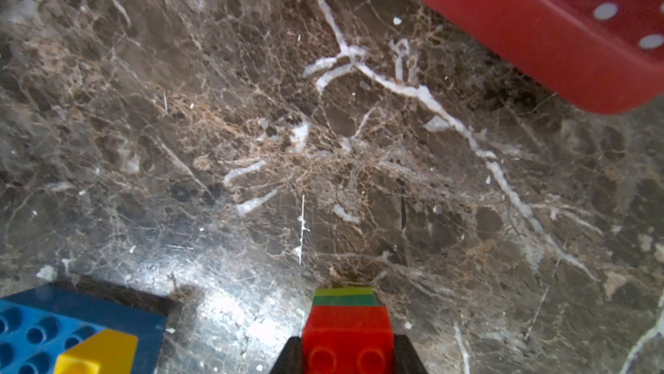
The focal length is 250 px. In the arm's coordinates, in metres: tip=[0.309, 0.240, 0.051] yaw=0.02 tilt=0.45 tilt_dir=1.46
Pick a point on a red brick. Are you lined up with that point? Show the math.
Red brick: at (348, 355)
Spot straight below the gripper: (350, 349)
Offset right in the image ~ -0.002 m
Offset up in the image ~ 0.005 m (measured parallel to the ground, though from here the point appears below the landing spot)
Image right, in the arm's axes = (cos(yaw), sin(yaw)) = (cos(0.02), sin(0.02)) = (1.000, 0.020)
Image up, in the arm's axes = (-sin(yaw), cos(yaw)) = (-0.020, 1.000)
Move = offset right * image right + offset up * image up = -0.002 * (1.000, 0.020) + 0.005 * (-0.020, 1.000) = (-0.002, 0.005) m
New position = tip + move = (0.309, 0.240) + (-0.002, 0.005) = (0.307, 0.245) m
Distance to move = sqrt((-0.002)**2 + 0.005**2) = 0.005 m
Lined up (within 0.02 m)? 0.005 < 0.02, so yes
